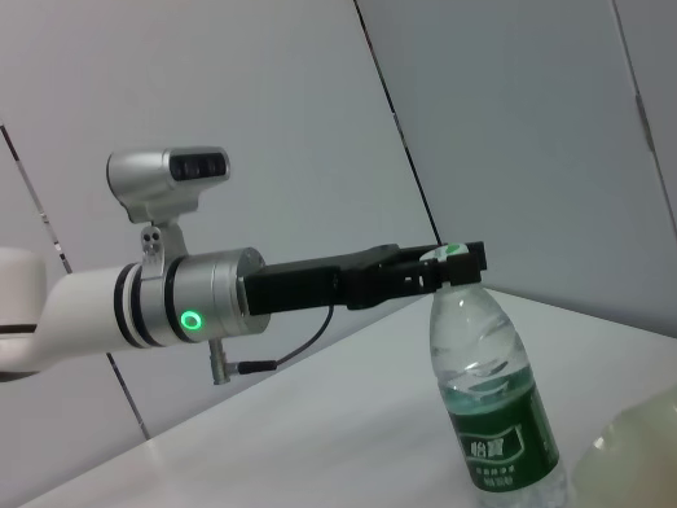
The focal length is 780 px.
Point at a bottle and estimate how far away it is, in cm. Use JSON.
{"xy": [482, 367], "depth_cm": 46.7}
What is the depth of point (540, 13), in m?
0.671
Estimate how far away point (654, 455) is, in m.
0.459
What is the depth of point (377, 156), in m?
0.940
